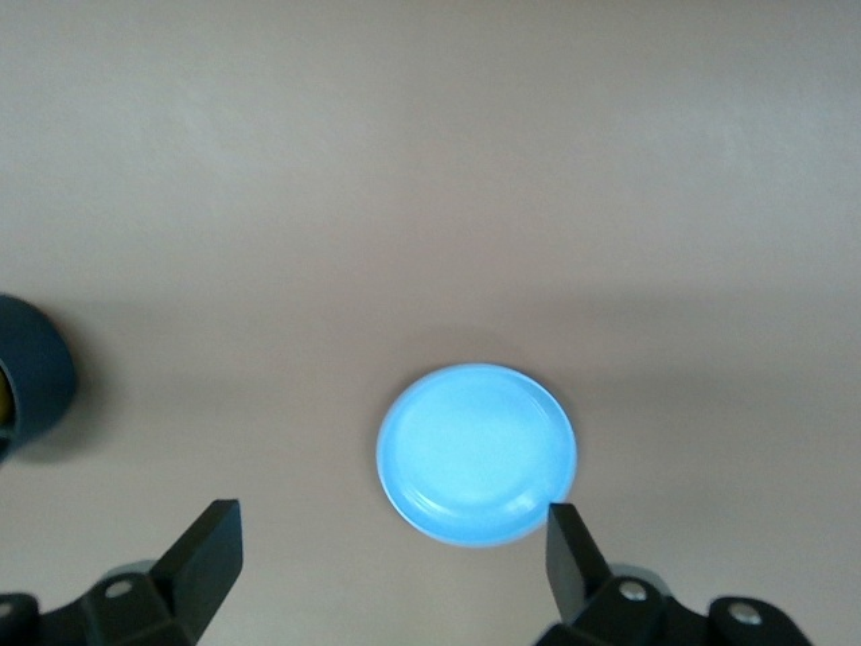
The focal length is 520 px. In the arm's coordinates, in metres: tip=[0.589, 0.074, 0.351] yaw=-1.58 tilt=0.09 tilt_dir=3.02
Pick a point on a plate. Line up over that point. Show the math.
Plate: at (476, 447)
Going straight down, the gripper lands at: (423, 311)
Error right in the image ≈ 0.054 m
Error up in the image ≈ -0.143 m
Image right, in the arm's axes = (cos(yaw), sin(yaw)) = (cos(-1.58), sin(-1.58)) = (-0.009, -1.000)
Image up, in the arm's axes = (-sin(yaw), cos(yaw)) = (1.000, -0.009)
Move = error right * image right + error up * image up = 0.054 * (-0.009, -1.000) + (-0.143) * (1.000, -0.009) = (-0.143, -0.053) m
Goal = tip + move = (0.589, 0.074) + (-0.143, -0.053) = (0.446, 0.021) m
Distance to move = sqrt((-0.143)^2 + (-0.053)^2) = 0.153 m
Lined up before moving (within 0.02 m)? 0.153 >= 0.02, so no
